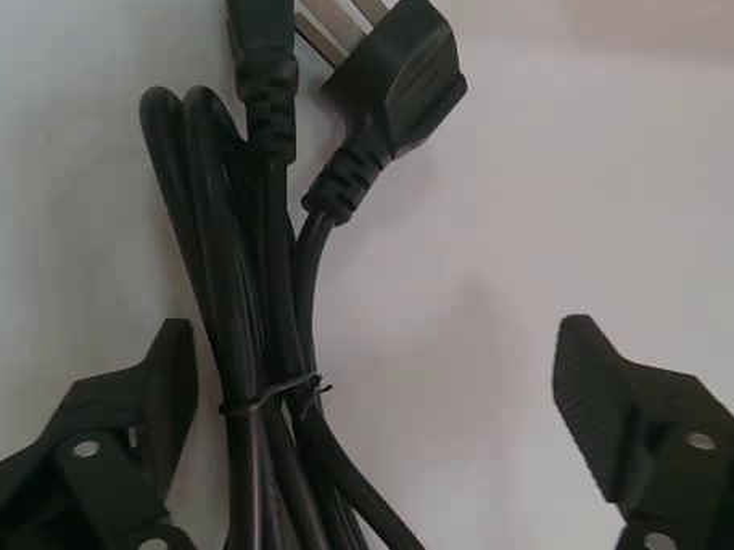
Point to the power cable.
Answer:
(271, 240)

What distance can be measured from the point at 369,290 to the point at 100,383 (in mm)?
85

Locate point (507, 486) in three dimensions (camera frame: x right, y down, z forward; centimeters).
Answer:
(4.0, 6.1, 20.1)

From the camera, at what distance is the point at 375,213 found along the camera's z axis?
19.4cm

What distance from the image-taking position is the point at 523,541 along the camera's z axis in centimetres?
20.1

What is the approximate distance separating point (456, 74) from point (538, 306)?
7.4 centimetres

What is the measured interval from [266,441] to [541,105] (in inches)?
5.54

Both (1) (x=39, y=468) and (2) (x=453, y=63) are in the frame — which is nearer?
(1) (x=39, y=468)

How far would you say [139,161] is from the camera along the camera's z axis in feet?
0.554

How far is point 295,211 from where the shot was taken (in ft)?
0.607

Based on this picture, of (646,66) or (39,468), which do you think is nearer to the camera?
(39,468)

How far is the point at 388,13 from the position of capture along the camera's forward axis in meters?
0.175

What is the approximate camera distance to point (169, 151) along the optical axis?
15.4 centimetres

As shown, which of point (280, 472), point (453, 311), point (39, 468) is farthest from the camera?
point (453, 311)

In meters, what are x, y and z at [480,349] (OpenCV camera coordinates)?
(0.032, 0.022, 0.203)

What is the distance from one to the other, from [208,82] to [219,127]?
2.9 cm

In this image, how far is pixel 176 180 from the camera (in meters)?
0.153

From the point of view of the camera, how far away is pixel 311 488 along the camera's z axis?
0.155 meters
